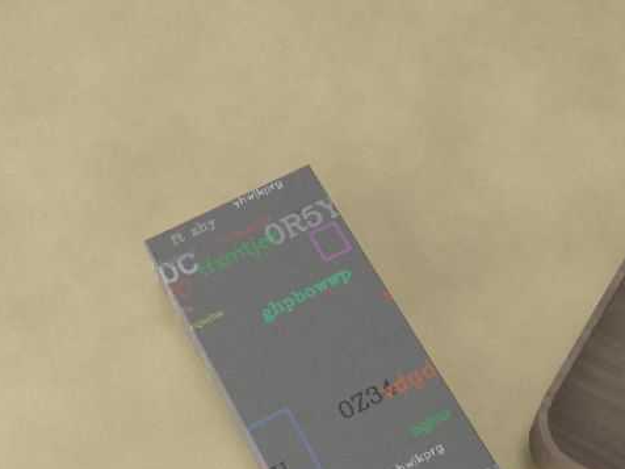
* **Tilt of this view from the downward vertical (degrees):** 29 deg
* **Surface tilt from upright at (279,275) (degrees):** 90 deg
